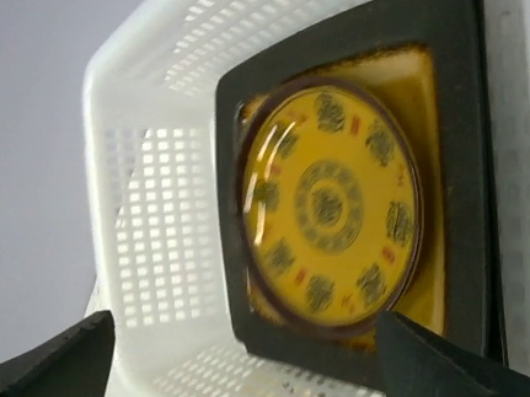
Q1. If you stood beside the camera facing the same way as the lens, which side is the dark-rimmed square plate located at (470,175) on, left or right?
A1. Right.

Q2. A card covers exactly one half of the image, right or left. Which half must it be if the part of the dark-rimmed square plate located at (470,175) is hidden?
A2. Right.

